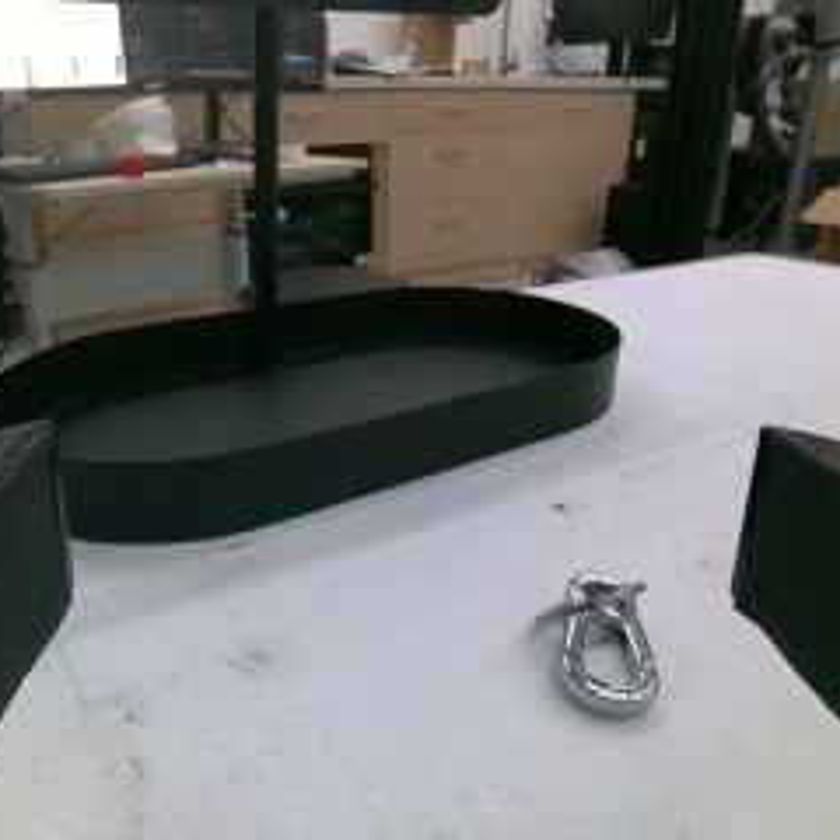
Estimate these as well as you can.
If the carabiner were picked up and set down at the tray seen at [250, 414], it would have traveled across the image to the left.
toward the tray seen at [250, 414], the camera-relative depth direction for the carabiner: farther
In this shot, the vertical image direction of the carabiner with respect to the tray seen at [250, 414] is down.
